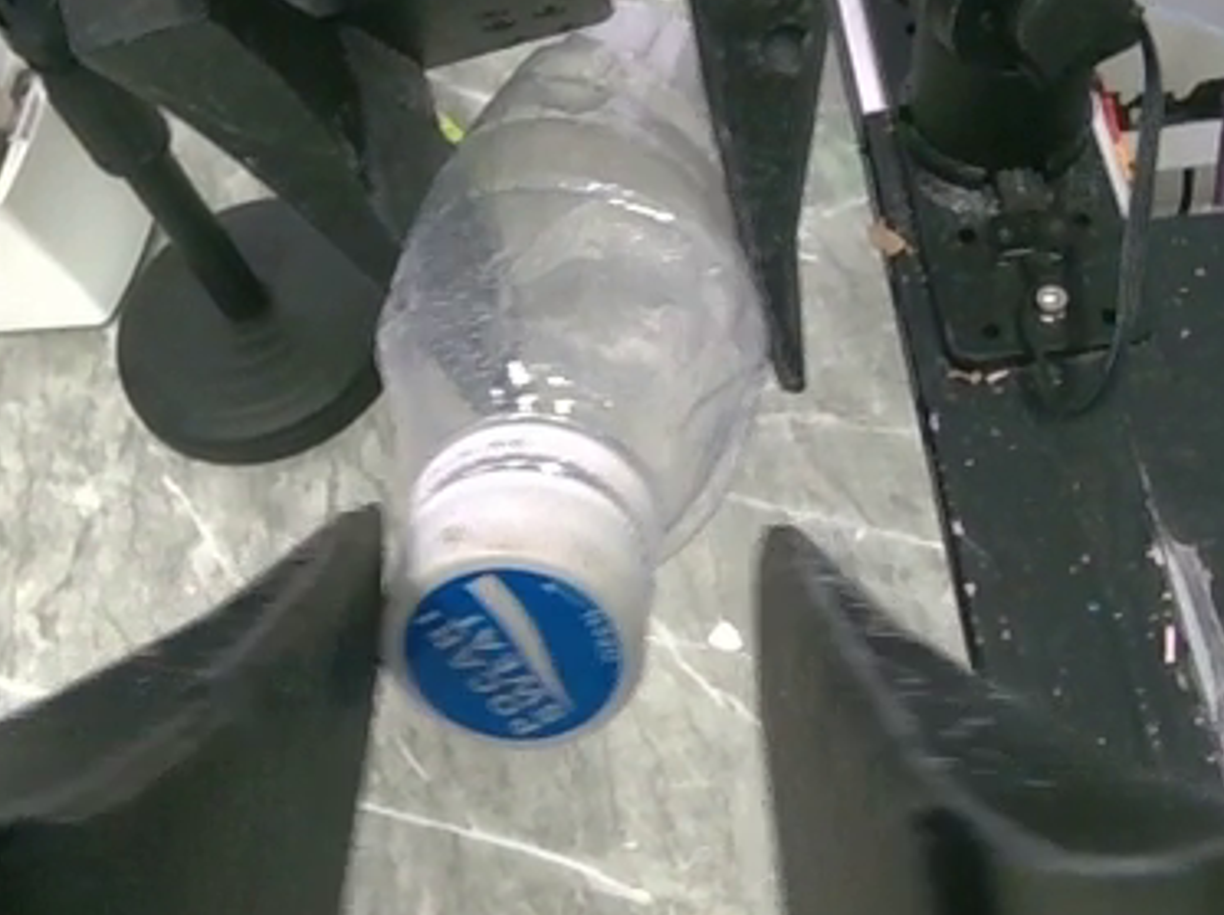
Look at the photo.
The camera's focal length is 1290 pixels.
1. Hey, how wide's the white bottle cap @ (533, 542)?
3 cm
